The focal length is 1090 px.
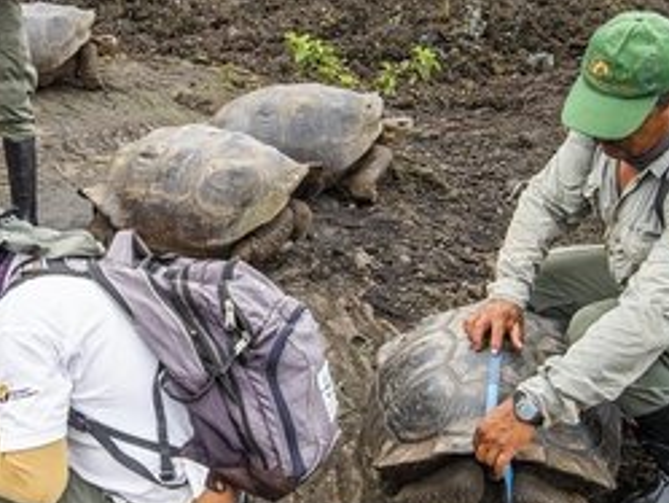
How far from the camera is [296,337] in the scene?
7.90 feet

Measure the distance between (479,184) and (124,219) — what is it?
1966mm

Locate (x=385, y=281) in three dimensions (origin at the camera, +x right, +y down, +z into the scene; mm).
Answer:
(197, 120, 4535)

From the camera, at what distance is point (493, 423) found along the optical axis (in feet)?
9.42

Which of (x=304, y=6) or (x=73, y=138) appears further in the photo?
(x=304, y=6)

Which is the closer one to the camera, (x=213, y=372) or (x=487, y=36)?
(x=213, y=372)

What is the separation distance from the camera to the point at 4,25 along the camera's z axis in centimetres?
413

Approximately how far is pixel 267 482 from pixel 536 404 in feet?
2.48

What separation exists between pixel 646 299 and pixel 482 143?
3606 mm

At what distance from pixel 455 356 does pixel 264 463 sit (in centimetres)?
90

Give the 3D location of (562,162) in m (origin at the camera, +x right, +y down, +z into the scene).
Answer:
(0.66, -0.26, 3.38)

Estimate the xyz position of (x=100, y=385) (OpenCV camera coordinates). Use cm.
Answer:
(-50, 29, 230)

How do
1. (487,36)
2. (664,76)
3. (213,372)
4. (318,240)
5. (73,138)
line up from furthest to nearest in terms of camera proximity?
(487,36) > (73,138) > (318,240) > (664,76) > (213,372)

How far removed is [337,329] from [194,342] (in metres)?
1.81

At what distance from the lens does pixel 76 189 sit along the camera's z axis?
17.2 feet

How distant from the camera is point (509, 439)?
2.87 m

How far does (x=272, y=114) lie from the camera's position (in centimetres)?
527

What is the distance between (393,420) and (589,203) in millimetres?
936

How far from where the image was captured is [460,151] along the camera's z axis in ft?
20.5

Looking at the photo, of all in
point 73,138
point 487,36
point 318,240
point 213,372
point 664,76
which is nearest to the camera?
point 213,372

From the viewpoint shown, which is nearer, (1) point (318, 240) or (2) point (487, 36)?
(1) point (318, 240)

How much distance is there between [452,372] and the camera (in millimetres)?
3110

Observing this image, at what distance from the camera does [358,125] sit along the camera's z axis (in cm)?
521
